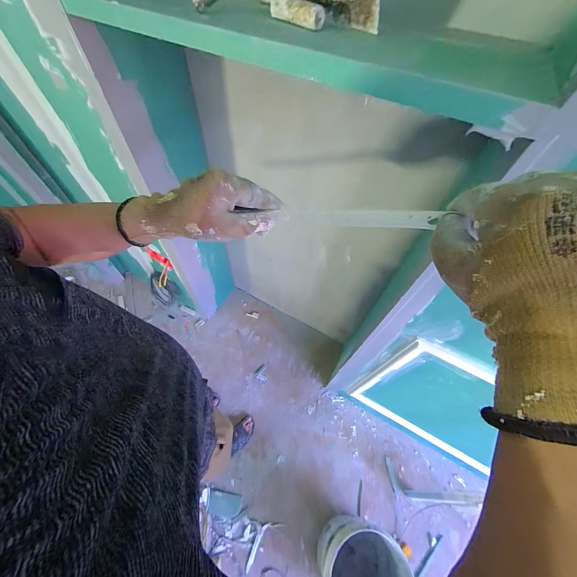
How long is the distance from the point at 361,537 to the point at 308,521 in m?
0.251

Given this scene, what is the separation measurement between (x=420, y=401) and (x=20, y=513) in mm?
1452

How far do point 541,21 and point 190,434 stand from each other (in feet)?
2.915

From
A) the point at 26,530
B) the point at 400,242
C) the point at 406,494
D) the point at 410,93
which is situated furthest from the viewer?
the point at 406,494

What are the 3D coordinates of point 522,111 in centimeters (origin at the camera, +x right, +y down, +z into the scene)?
(28.6, -21.6, 30.0)

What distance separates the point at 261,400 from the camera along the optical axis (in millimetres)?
1461

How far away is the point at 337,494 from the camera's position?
127.1 centimetres

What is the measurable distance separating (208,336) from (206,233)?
4.875 ft

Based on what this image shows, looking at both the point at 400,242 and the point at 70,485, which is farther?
the point at 400,242

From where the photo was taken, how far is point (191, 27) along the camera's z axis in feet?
1.343

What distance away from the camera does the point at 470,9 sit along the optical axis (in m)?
0.474

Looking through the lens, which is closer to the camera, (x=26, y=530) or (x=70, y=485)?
(x=26, y=530)

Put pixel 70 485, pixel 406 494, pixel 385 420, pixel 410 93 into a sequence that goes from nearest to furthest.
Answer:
pixel 70 485 → pixel 410 93 → pixel 406 494 → pixel 385 420

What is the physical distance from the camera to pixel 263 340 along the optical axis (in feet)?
5.438

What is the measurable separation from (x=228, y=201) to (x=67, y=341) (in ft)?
0.700

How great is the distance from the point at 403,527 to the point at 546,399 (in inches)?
62.13

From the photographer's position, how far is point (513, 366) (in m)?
0.142

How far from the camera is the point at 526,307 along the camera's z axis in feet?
0.455

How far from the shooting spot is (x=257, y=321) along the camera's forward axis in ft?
5.656

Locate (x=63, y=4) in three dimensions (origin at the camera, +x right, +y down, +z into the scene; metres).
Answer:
(-0.453, -0.571, 0.494)

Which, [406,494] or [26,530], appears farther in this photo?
[406,494]

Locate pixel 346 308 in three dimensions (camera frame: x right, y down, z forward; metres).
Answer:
(0.340, 0.118, 1.438)

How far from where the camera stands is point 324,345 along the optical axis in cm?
157.6
